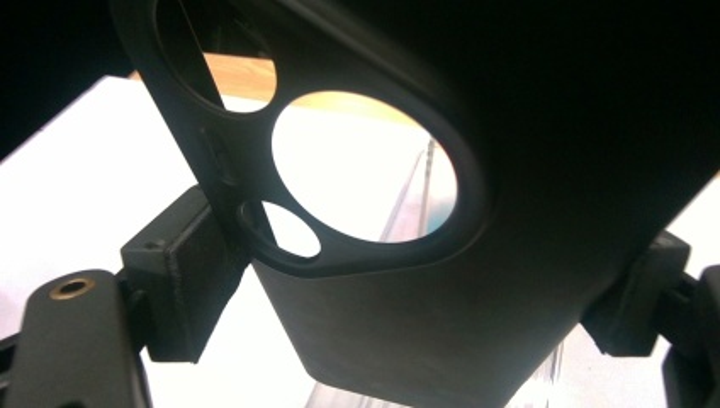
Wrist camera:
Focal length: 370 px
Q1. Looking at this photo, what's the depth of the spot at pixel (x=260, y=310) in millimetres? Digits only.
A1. 286

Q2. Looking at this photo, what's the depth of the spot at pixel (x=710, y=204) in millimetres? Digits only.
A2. 268

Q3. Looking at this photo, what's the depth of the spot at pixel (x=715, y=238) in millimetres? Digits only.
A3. 254

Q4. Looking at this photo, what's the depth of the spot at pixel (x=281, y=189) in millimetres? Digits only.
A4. 73

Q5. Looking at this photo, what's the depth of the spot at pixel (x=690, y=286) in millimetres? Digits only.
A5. 71

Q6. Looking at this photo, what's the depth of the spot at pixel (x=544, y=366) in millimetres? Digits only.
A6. 219

